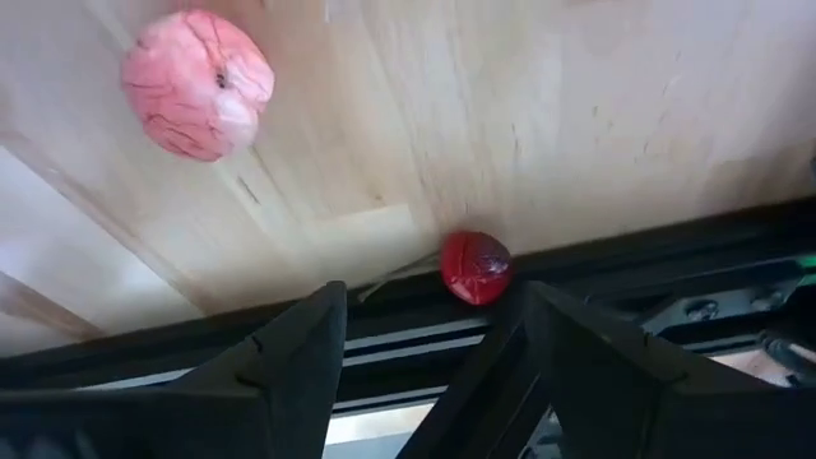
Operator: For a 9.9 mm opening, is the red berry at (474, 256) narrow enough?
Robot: No.
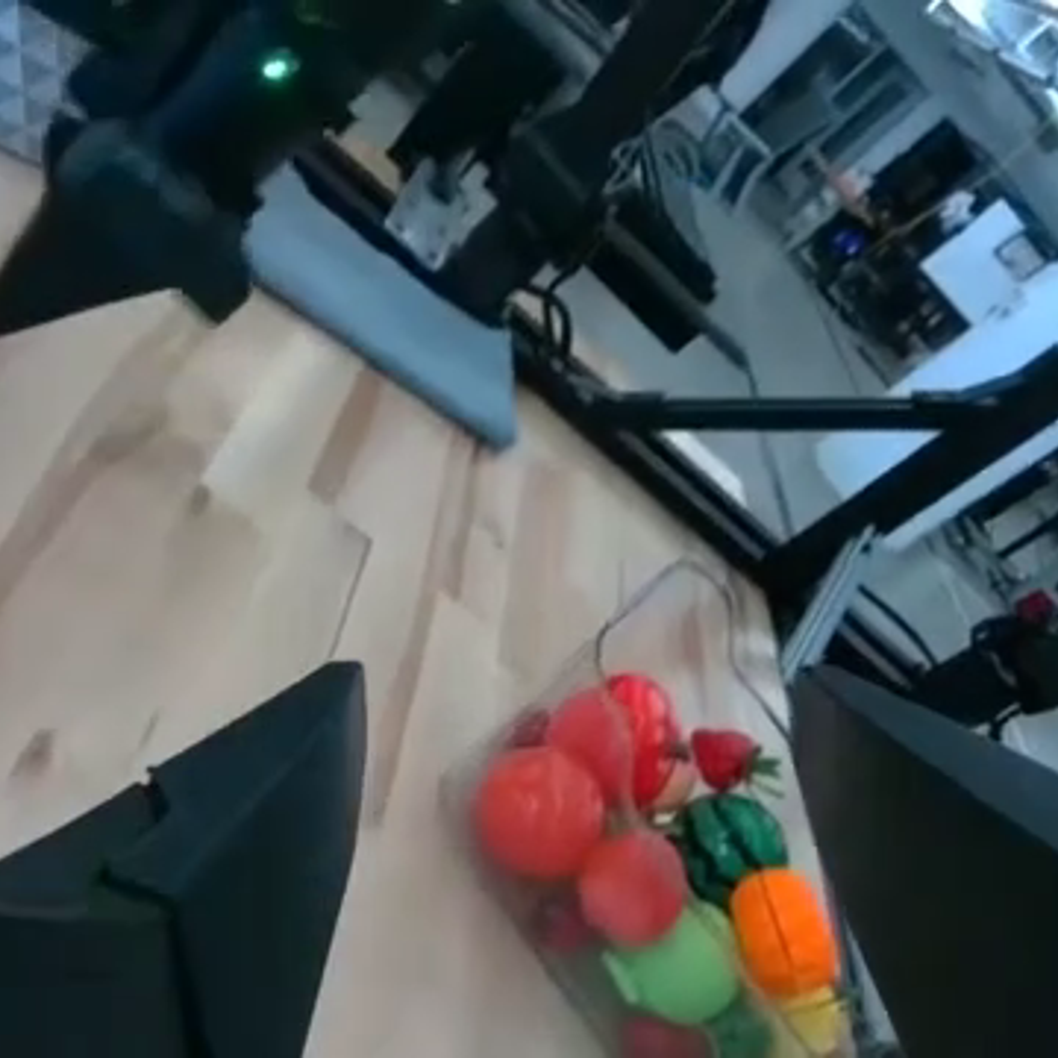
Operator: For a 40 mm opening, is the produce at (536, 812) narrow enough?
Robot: No.
